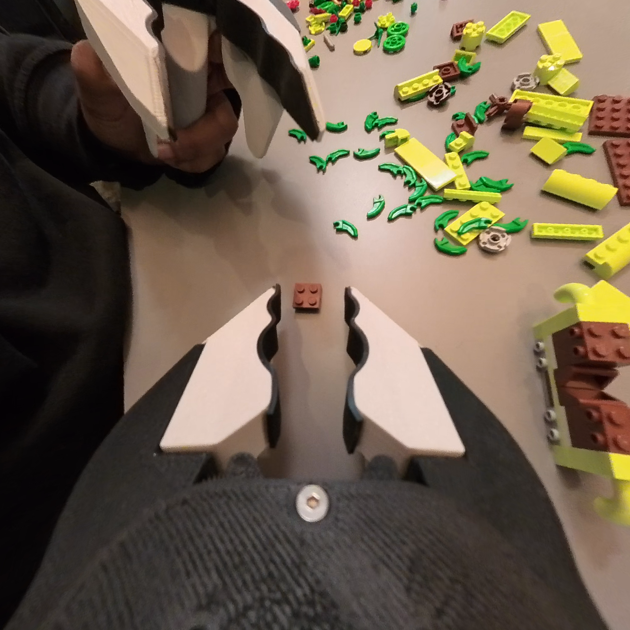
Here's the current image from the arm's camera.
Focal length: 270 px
How far does the point at [519, 161] lie from the point of view of this shot (metres)? A rough figure will do. -> 0.18
hey which is further back, the point at [184, 38] or the point at [397, 454] -> point at [184, 38]
What distance separates the point at [361, 201] from the camera (metres)? A rough figure will do. -> 0.19
Could you estimate how far the point at [68, 490] is from the camera (metres)? A rough figure will do. -> 0.17
Please determine whether the point at [214, 65] is closer to the camera than the point at [594, 428]. -> no
how far is the point at [214, 65] from the point at [397, 454] in real life
I need it in metres. A rough figure will do. -> 0.23
How far is the point at [361, 201] to the point at [68, 490] (metres)? A rough figure will do. -> 0.26
